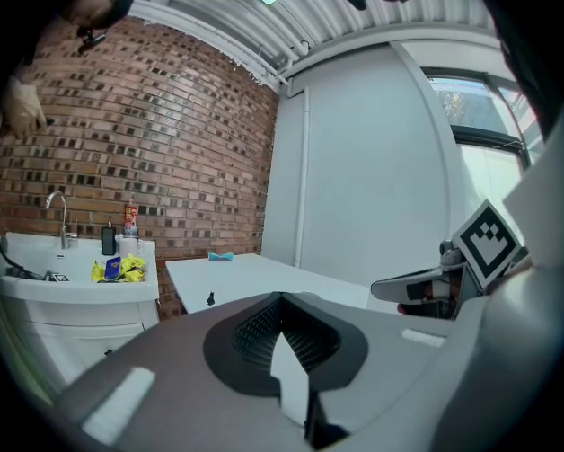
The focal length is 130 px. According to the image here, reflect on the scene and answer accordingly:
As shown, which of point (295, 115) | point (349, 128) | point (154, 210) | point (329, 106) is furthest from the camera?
point (295, 115)

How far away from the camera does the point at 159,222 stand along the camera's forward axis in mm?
602

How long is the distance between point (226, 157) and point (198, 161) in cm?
21.7

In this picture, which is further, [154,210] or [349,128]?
[349,128]

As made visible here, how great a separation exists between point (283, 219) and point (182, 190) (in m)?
0.744

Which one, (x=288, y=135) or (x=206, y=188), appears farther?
(x=288, y=135)

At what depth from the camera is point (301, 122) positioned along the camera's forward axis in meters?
1.015

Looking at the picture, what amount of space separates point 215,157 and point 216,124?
26.0cm

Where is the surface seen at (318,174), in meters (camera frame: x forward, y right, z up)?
(0.908, 0.258, 0.363)

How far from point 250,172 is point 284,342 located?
43.48 inches

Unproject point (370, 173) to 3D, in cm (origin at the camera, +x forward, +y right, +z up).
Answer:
(69.0, 52.2, 30.7)

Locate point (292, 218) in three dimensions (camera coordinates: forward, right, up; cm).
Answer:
(103.4, 7.9, 5.5)

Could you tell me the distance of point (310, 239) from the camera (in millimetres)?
929

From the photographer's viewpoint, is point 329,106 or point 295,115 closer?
point 329,106

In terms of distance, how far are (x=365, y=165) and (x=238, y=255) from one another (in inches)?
39.35

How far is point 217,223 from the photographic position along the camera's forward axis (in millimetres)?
890

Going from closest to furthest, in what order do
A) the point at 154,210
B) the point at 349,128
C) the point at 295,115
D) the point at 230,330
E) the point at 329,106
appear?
the point at 230,330, the point at 154,210, the point at 349,128, the point at 329,106, the point at 295,115

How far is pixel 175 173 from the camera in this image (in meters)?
0.639

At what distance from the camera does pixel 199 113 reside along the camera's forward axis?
66.5 cm

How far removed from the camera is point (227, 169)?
0.898m

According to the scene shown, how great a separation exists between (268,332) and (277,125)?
1567 mm

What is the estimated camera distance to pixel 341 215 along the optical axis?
0.798m

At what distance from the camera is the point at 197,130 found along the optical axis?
0.684m
